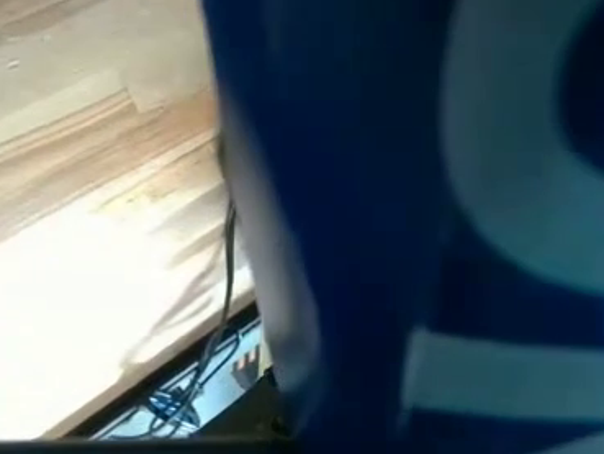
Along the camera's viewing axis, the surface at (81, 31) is 29.9 centimetres out.
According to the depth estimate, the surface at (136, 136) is 36.3 centimetres from the camera.
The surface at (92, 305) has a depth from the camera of 43.5 centimetres.
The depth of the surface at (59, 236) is 37.4 centimetres.
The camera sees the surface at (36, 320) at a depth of 40.9 centimetres.
